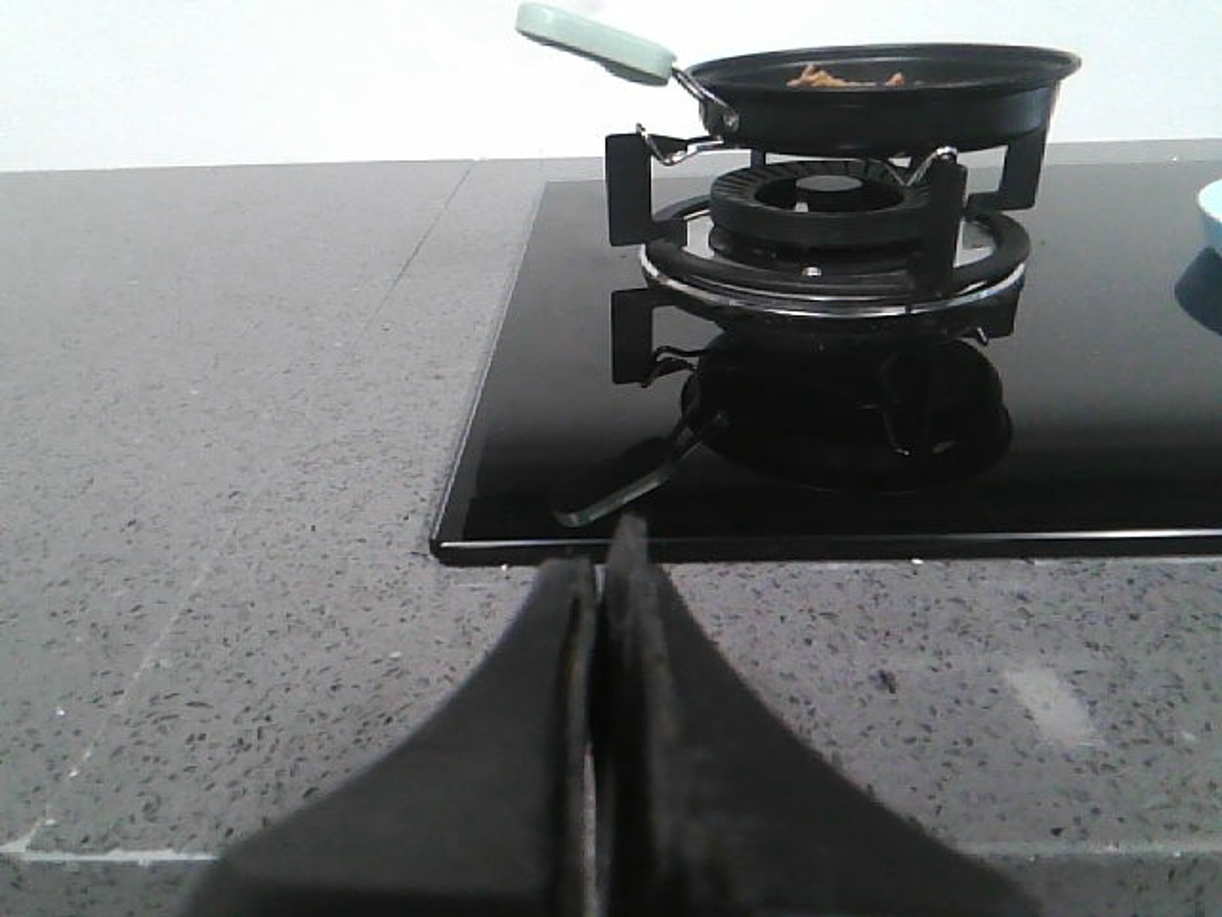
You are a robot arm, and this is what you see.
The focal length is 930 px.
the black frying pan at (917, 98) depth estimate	338 millimetres
